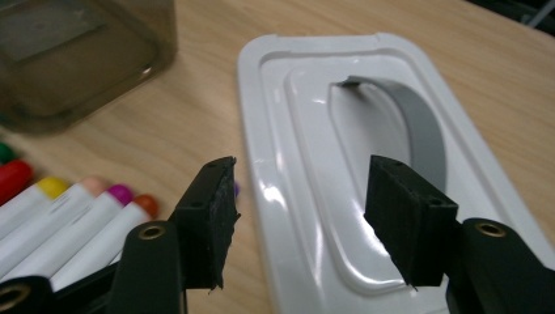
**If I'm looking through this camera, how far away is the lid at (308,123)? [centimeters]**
19.6 cm.

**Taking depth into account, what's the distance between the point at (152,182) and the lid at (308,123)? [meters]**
0.107 m.

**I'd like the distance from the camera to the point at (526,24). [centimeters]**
150.4 cm.

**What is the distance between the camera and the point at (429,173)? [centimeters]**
15.1 cm.

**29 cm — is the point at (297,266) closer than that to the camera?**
Yes.

